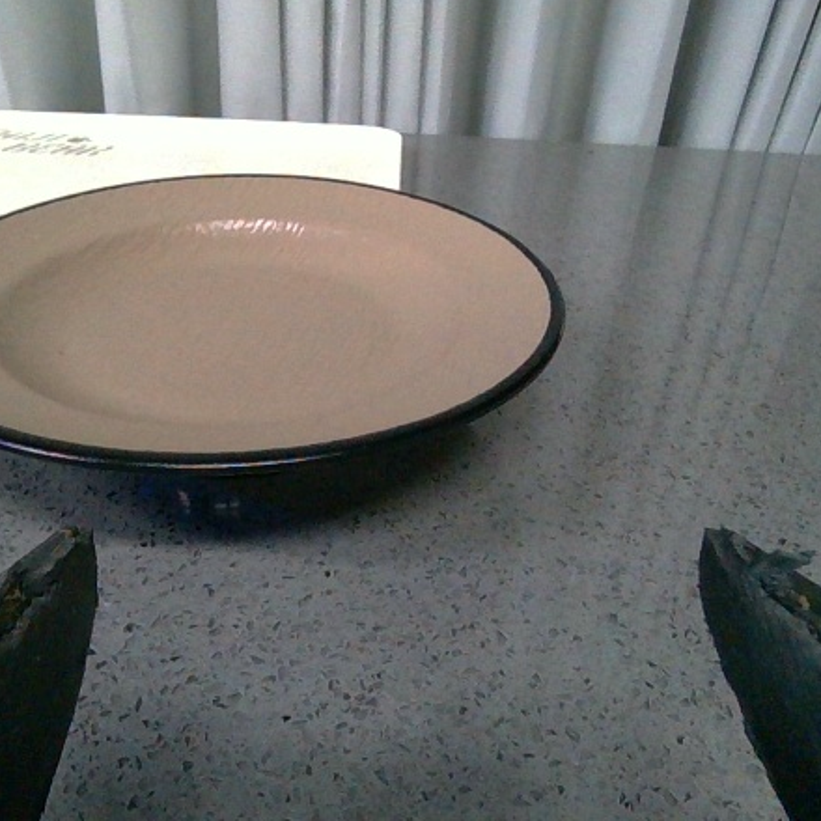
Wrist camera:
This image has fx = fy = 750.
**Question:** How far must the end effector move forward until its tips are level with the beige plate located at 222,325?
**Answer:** approximately 7 inches

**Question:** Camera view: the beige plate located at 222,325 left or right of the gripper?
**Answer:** left

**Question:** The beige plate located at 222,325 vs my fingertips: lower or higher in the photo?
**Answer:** higher

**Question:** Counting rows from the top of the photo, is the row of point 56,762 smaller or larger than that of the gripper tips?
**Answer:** larger

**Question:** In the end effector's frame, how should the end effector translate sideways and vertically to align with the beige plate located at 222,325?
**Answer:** left by 2 inches / down by 2 inches

